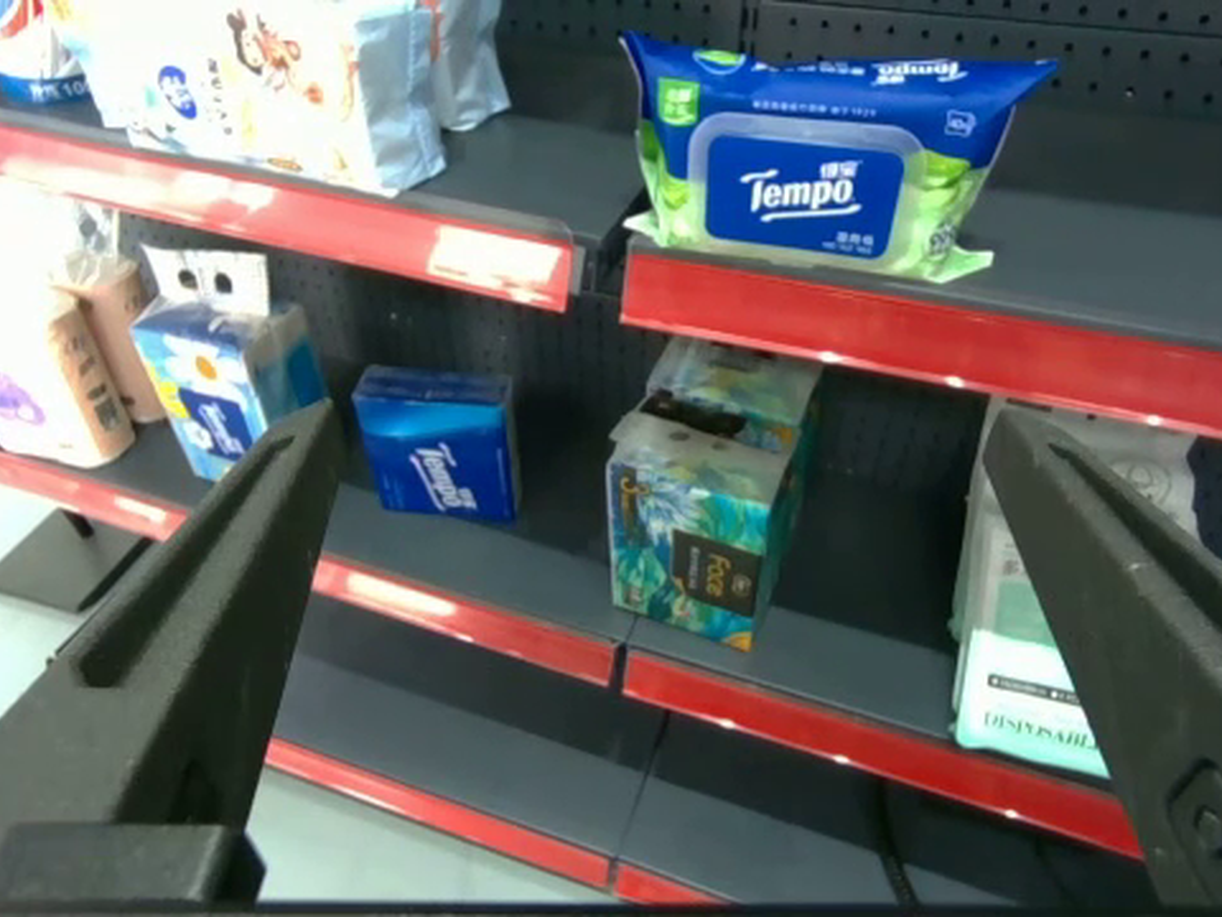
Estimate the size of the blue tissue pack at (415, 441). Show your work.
True size ≈ 14.8 cm
Endpoints: (362, 437), (514, 450)
Apparent size = √((514 - 362)² + (450 - 437)²) = 153 px
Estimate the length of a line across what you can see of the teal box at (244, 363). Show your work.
True size ≈ 16.8 cm
Endpoints: (163, 400), (307, 335)
Apparent size = √((307 - 163)² + (400 - 335)²) = 158 px
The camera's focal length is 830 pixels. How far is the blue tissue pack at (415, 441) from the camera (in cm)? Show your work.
Depth = focal length × true size / apparent size = 830 × 14.8 / 153 = 80.3 cm
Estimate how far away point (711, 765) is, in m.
1.053
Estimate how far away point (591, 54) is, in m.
0.693
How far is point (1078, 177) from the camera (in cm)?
52.1
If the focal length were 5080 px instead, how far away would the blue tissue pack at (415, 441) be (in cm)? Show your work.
Depth = focal length × true size / apparent size = 5080 × 14.8 / 153 = 491.4 cm
